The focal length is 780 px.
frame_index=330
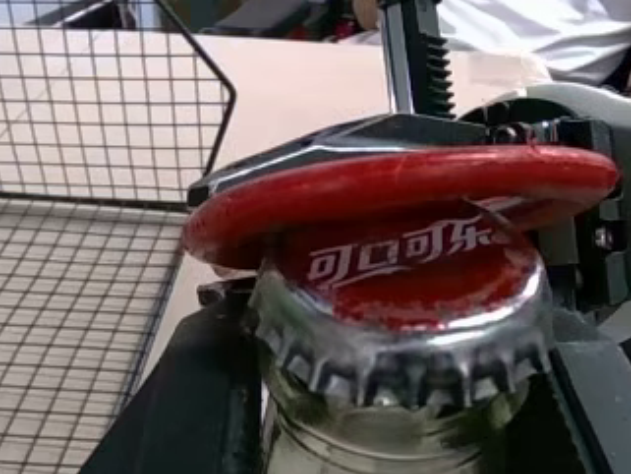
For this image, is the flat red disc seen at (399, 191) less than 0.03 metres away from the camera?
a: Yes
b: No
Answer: b
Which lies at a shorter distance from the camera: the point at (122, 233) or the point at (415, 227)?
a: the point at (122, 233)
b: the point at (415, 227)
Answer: b
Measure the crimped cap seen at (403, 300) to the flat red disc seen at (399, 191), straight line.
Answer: 0.011 metres.
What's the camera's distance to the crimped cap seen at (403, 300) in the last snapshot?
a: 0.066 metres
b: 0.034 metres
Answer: a
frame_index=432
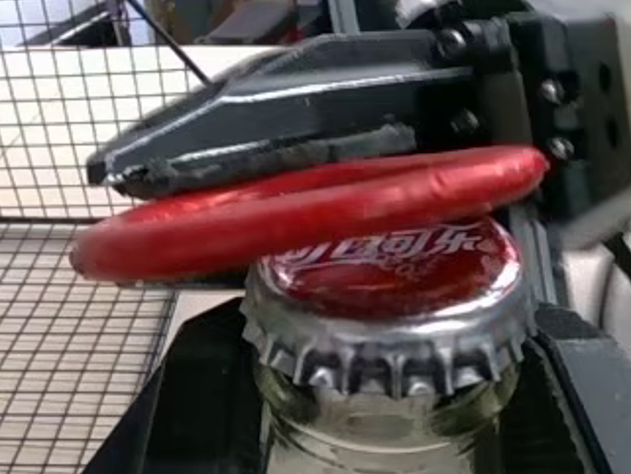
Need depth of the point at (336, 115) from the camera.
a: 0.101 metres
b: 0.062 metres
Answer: a
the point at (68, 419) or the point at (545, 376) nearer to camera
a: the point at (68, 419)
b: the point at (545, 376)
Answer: b
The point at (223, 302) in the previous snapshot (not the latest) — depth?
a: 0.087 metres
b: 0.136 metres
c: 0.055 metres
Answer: a
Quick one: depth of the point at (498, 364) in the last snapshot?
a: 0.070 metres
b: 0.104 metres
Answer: a
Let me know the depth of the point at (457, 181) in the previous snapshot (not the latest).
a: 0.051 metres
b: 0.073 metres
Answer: b
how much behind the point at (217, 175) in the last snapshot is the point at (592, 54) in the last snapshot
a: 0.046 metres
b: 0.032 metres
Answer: a
